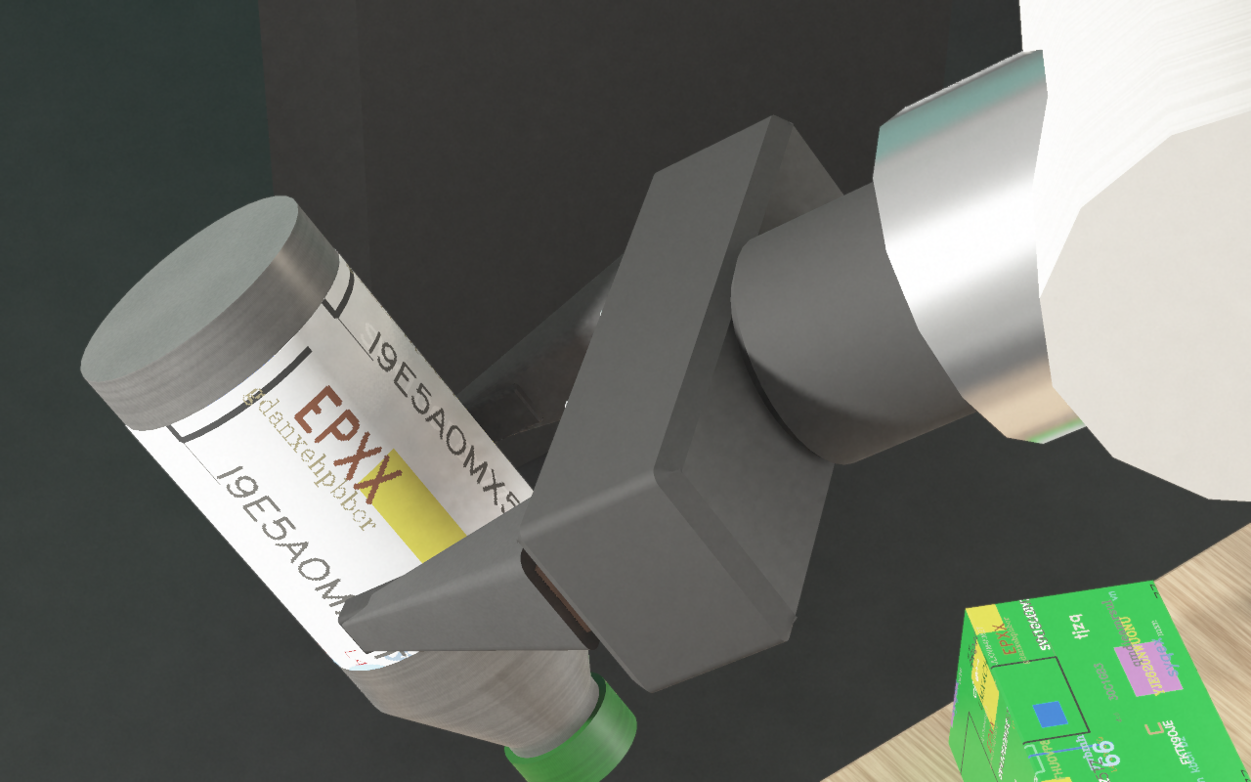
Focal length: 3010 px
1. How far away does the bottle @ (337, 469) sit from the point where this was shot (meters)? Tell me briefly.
Maybe 0.658 meters.
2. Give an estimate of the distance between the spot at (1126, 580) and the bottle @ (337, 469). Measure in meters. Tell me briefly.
Approximately 1.845 meters.
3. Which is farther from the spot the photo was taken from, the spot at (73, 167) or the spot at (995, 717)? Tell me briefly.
That's the spot at (73, 167).
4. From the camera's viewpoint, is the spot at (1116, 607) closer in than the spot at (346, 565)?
No
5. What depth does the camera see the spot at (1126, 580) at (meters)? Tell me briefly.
Roughly 2.438 meters.
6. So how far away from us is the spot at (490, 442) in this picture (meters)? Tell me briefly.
It's roughly 0.693 meters from the lens.
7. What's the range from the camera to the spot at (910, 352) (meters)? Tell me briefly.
Maybe 0.605 meters.
